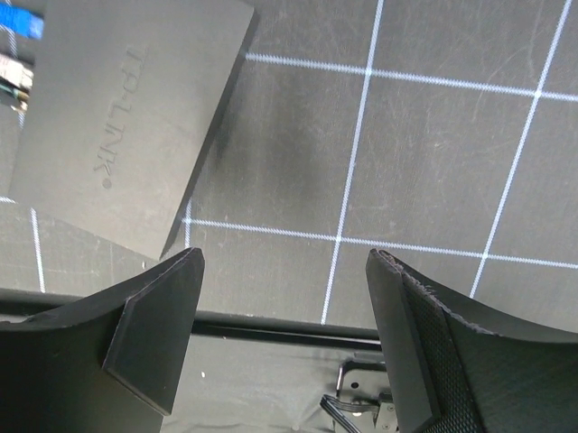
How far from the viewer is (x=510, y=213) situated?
23.6 centimetres

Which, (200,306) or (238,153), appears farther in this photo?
(200,306)

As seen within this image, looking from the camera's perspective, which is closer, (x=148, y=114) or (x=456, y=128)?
(x=148, y=114)

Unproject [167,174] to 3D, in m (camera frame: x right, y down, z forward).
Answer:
(-0.072, -0.024, 0.206)

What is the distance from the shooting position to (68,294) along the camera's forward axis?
0.264 meters

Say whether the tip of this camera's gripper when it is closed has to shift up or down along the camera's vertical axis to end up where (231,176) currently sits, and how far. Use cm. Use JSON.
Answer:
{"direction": "up", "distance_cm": 4.4}

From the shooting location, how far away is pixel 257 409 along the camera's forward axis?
290mm

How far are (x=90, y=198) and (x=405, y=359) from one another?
0.196m

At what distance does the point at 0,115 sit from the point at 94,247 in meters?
0.101

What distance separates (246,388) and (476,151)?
24.5cm

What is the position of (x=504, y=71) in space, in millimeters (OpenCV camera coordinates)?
(127, -86, 208)

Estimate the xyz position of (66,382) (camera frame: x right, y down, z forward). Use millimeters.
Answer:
(-39, 29, 61)

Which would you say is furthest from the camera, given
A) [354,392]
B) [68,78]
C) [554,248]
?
[354,392]

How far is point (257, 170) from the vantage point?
0.756 ft

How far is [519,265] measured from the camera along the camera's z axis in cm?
24.8

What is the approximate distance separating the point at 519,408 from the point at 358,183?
0.183 metres

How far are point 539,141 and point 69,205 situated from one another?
0.967 feet

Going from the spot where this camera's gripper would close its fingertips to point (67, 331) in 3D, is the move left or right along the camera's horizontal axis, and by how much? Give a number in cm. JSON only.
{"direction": "left", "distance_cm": 3.6}

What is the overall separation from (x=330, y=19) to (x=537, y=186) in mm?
170

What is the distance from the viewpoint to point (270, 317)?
0.268m

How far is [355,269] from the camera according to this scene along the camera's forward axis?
252 millimetres

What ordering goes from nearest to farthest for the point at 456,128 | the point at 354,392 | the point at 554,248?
the point at 456,128 < the point at 554,248 < the point at 354,392

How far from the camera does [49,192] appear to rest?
21.2 cm

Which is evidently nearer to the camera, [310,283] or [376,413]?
[310,283]

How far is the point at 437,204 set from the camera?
0.235m

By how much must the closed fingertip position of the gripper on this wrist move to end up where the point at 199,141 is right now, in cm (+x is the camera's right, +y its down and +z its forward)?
(-4.9, -6.0, 5.0)

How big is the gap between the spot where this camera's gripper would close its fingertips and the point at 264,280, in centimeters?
11.2
